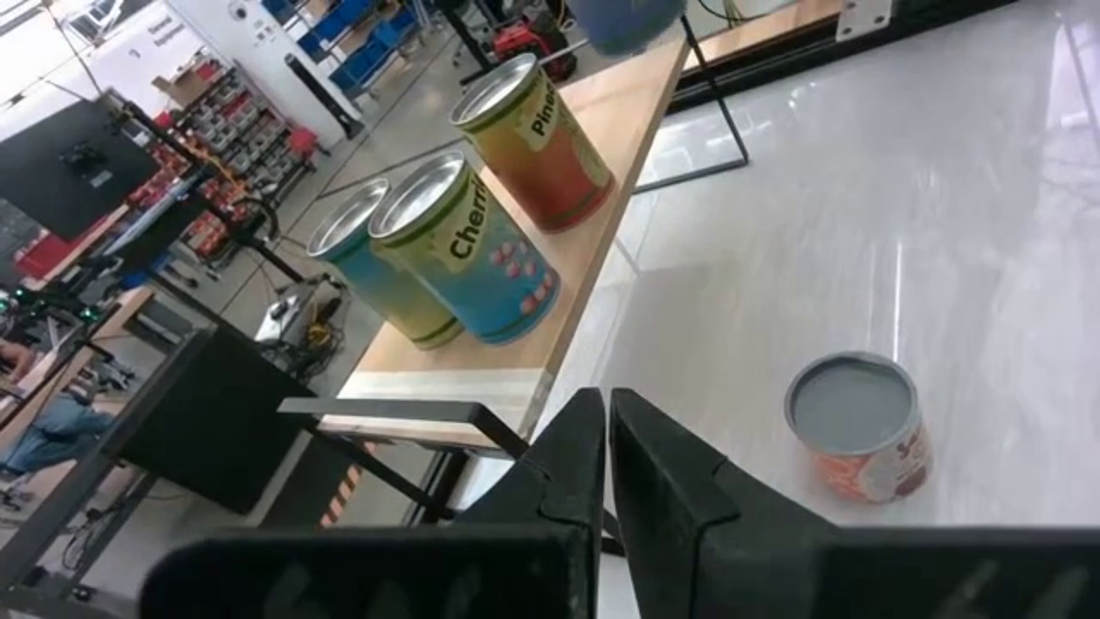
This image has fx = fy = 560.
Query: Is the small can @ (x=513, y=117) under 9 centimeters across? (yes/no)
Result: yes
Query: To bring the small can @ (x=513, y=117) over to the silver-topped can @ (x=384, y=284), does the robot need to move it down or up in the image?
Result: down
